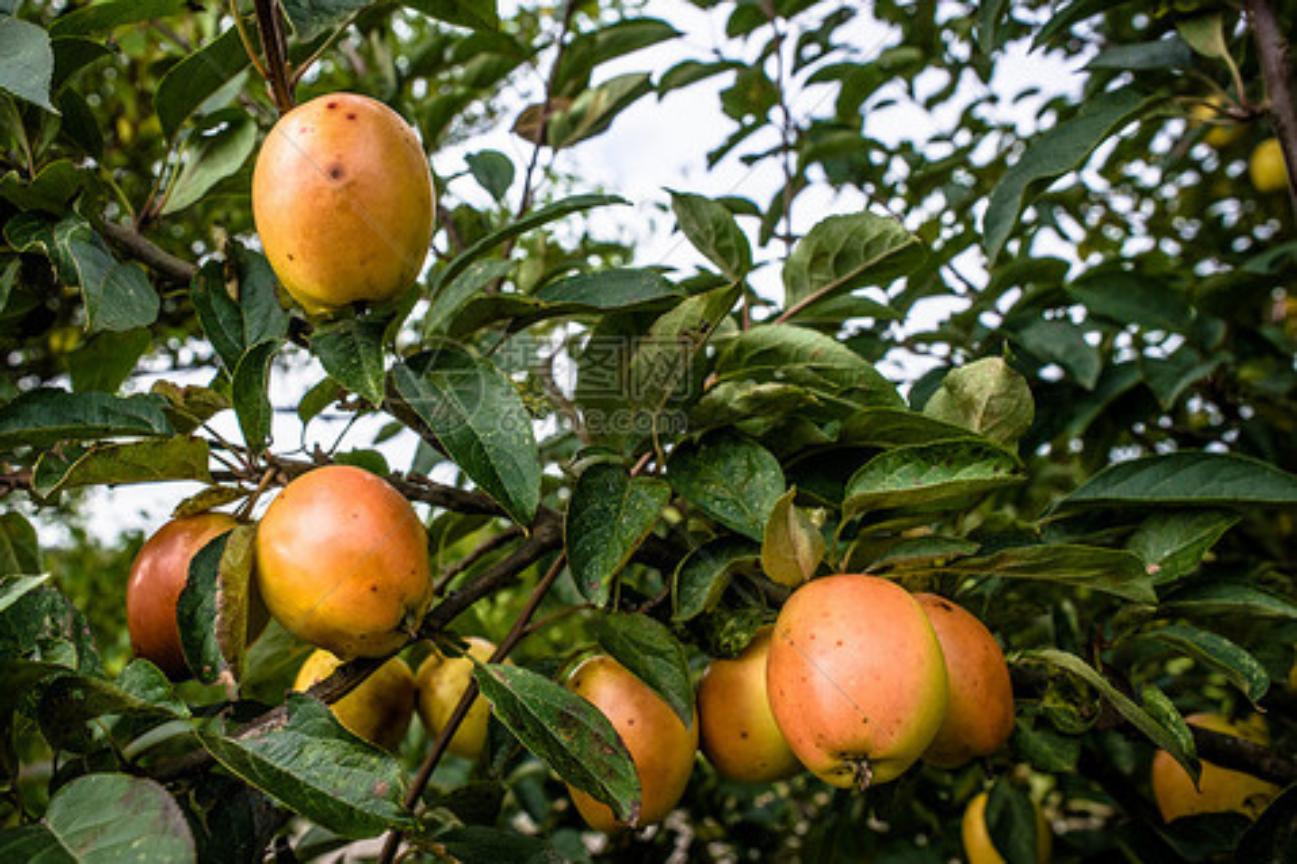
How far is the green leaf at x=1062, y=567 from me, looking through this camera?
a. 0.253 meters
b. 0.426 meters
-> b
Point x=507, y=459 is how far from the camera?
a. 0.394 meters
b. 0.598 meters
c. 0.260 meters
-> a
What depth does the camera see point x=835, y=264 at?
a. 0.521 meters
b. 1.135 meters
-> a
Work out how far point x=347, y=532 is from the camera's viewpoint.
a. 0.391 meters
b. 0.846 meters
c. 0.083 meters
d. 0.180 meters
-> a
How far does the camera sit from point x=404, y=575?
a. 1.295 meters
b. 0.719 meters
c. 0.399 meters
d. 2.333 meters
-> c
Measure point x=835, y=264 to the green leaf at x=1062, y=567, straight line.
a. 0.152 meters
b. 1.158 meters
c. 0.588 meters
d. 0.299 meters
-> a
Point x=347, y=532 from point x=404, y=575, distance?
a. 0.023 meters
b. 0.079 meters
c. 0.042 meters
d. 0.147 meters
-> a
